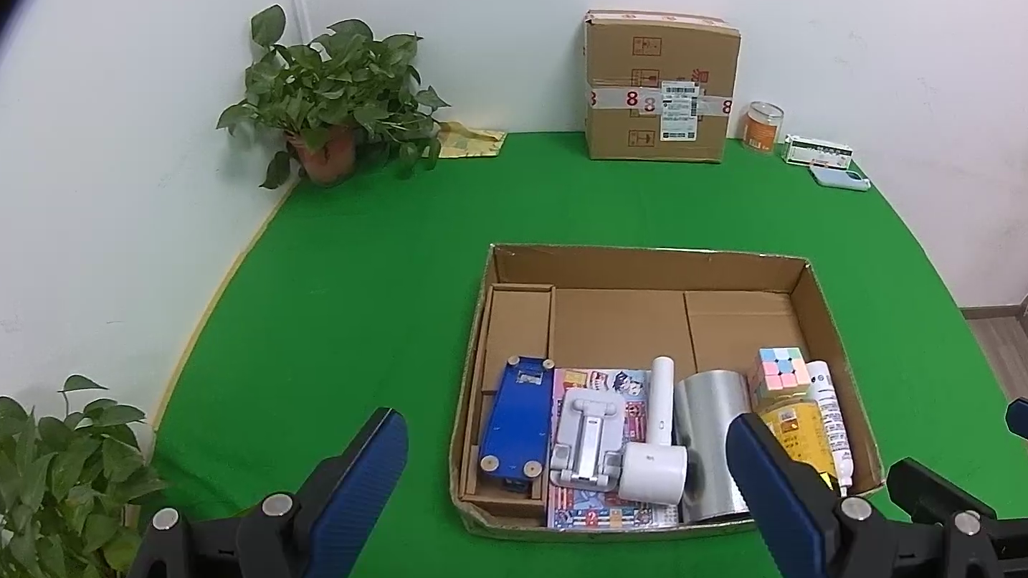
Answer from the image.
- How far off is the shallow open cardboard box at (649, 256) from whoever took this picture?
- It's roughly 22.3 inches from the lens.
- How far off is the sealed carton from whoever took this picture?
- It's roughly 29.8 inches from the lens.
- How far off is the blue phone from whoever took this picture?
- It's roughly 32.9 inches from the lens.
- How far off is the pastel cube from whoever took this picture?
- It's roughly 17.2 inches from the lens.
- How far off is the silver cylinder from whoever took this picture?
- It's roughly 15.1 inches from the lens.
- How far off is the white folding stand from whoever took this picture?
- It's roughly 16.2 inches from the lens.
- Find the true width of the blue case.
- Best guess: 2.6 inches.
